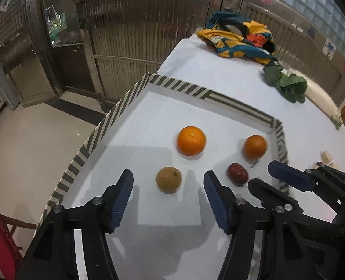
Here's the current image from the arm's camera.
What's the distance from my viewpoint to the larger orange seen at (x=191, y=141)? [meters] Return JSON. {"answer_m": 0.153}
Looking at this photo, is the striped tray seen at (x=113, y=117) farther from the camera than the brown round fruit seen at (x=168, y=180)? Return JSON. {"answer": true}
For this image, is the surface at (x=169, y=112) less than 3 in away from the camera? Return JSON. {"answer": false}
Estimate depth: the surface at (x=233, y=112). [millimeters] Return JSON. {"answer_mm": 201}
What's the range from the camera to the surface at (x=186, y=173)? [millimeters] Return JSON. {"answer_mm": 158}
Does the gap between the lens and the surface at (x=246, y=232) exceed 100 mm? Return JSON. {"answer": false}
